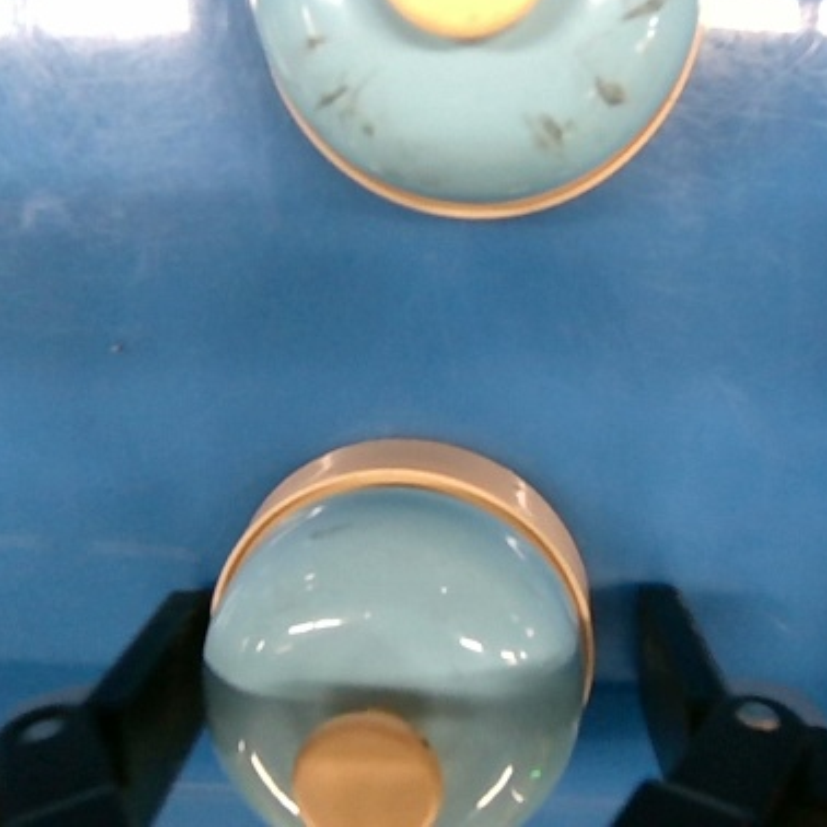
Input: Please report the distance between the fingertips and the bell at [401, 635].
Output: roughly 54mm
